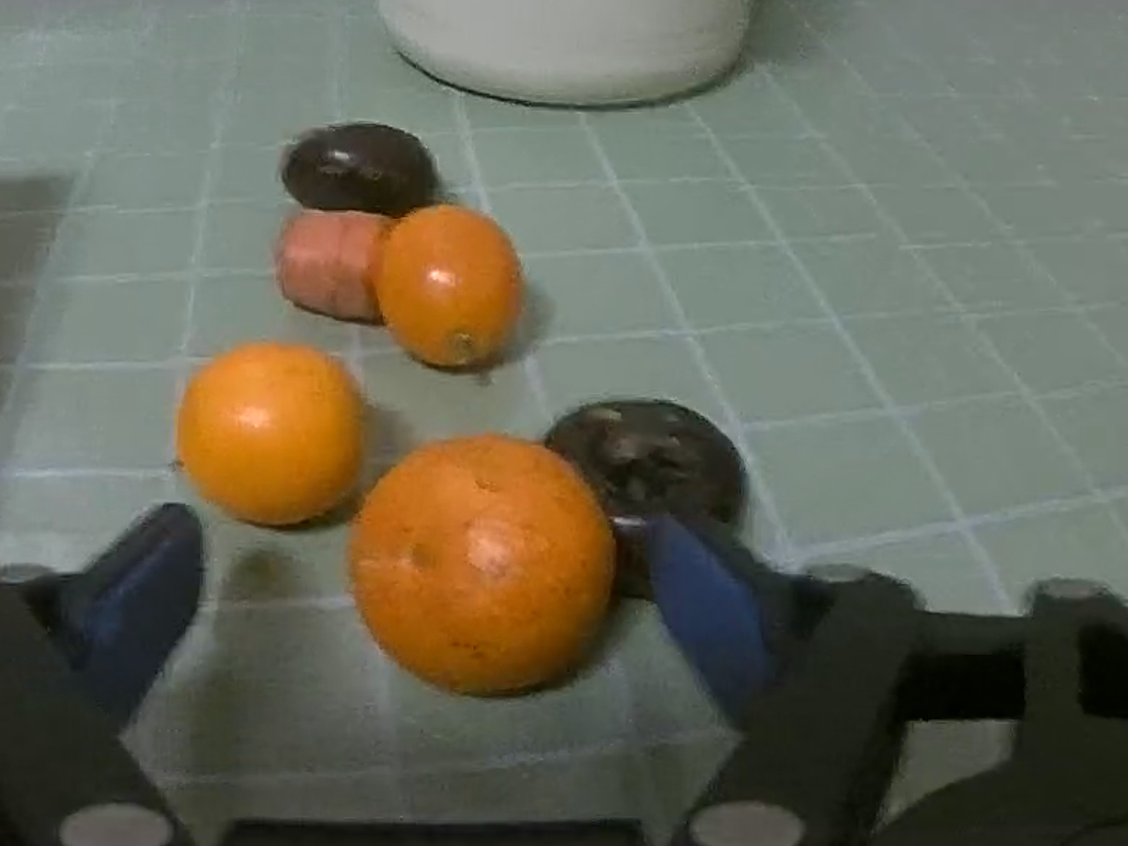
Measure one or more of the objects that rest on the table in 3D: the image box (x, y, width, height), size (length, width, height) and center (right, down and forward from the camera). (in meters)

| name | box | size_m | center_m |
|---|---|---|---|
| orange fruit | [348, 435, 268, 260] | [0.035, 0.026, 0.038] | [-0.012, 0.027, 0.156] |

